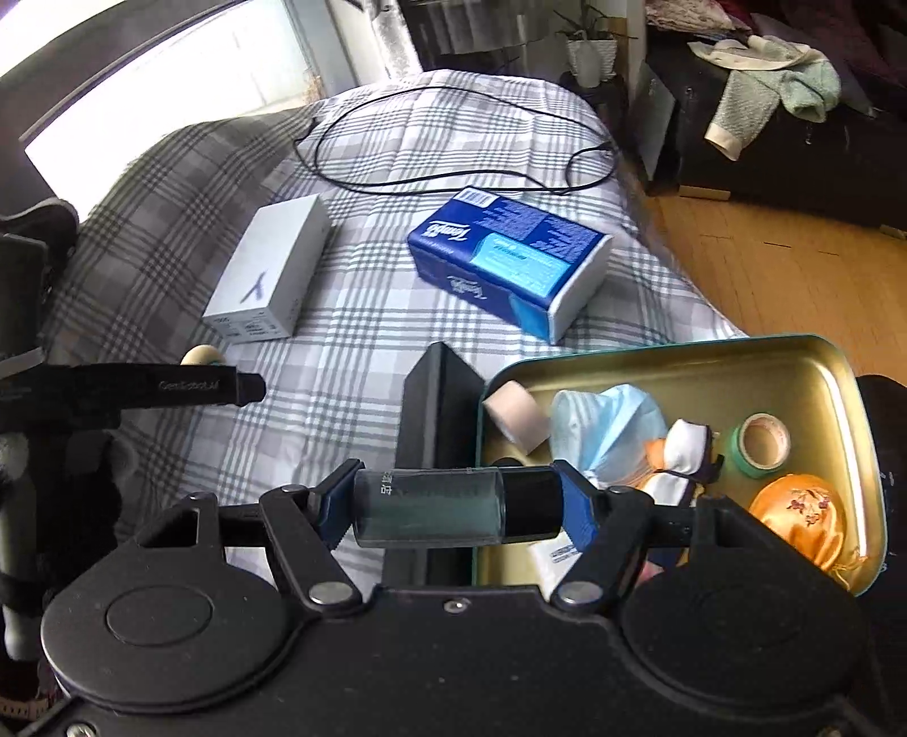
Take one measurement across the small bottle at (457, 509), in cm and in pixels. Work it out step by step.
True size ≈ 2.3 cm
Edge pixels: (457, 469), (458, 547)
Size in pixels = √((458 − 457)² + (547 − 469)²) = 78 px
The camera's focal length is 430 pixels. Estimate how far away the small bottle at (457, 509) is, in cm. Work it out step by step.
Distance = focal length × true size / size in pixels = 430 × 2.3 / 78 = 12.7 cm
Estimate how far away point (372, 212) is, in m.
0.493
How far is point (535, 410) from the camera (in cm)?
27.3
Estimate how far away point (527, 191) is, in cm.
45.3
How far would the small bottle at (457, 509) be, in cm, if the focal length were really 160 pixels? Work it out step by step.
Distance = focal length × true size / size in pixels = 160 × 2.3 / 78 = 4.7 cm
